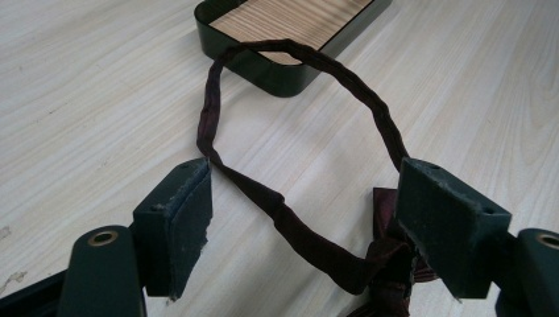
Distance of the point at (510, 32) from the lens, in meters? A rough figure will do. Somewhere near 0.29 m.
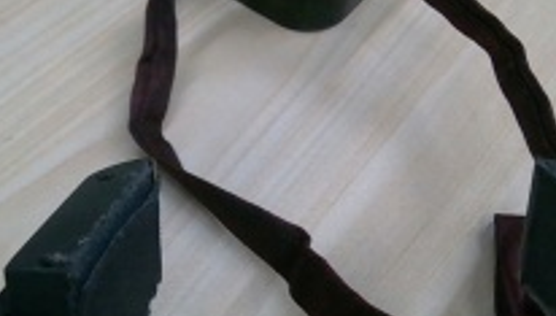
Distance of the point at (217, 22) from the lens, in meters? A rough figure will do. Somewhere near 0.21 m.
